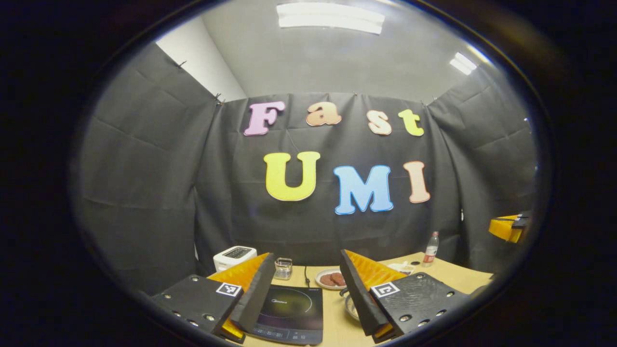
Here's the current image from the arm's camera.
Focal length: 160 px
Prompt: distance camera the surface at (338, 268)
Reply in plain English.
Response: The z-distance from the camera to the surface at (338, 268) is 26.7 inches.

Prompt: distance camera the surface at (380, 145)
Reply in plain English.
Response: The z-distance from the camera to the surface at (380, 145) is 38.8 inches.

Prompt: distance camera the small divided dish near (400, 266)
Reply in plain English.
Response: The z-distance from the camera to the small divided dish near (400, 266) is 22.7 inches.

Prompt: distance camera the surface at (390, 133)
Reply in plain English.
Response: The z-distance from the camera to the surface at (390, 133) is 39.8 inches.

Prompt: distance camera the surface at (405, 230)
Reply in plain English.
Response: The z-distance from the camera to the surface at (405, 230) is 31.9 inches.

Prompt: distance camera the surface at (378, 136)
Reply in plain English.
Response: The z-distance from the camera to the surface at (378, 136) is 39.6 inches.

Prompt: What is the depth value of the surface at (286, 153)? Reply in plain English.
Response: The estimated depth of the surface at (286, 153) from the camera is 38.2 inches.

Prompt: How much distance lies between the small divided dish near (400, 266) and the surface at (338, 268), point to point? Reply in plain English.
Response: Going straight from the small divided dish near (400, 266) to the surface at (338, 268) covers 13.7 inches.

